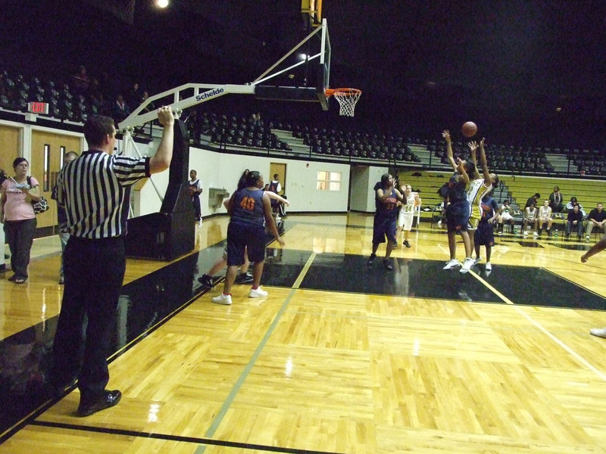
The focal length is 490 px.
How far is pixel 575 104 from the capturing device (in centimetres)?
2555

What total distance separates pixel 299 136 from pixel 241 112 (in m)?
3.21

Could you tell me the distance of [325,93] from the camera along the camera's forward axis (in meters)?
9.26

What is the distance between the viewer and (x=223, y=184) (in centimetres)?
1950

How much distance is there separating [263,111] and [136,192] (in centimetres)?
1311

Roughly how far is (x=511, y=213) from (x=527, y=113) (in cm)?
921

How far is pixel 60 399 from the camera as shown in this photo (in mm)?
3150

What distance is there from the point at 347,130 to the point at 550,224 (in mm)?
11794

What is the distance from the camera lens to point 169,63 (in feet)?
62.6

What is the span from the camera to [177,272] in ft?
24.5

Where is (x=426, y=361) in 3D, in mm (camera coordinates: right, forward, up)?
(1055, 4180, -1153)

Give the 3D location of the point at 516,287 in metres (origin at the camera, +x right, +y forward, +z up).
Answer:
(3.37, 7.67, -0.95)

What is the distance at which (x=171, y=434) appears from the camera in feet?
9.11

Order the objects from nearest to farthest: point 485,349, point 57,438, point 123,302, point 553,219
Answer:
point 57,438
point 485,349
point 123,302
point 553,219

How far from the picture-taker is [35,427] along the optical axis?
2.78m

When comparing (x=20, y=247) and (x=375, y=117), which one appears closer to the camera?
(x=20, y=247)

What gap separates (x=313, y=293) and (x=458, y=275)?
325cm

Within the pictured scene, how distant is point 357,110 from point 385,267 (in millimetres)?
19184

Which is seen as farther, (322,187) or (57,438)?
(322,187)

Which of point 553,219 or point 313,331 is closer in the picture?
point 313,331

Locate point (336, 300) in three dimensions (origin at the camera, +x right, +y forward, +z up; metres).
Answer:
(0.43, 6.20, -0.94)

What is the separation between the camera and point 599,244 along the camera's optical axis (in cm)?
506

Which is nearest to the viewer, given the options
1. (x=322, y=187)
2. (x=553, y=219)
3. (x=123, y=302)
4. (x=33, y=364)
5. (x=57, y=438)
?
(x=57, y=438)
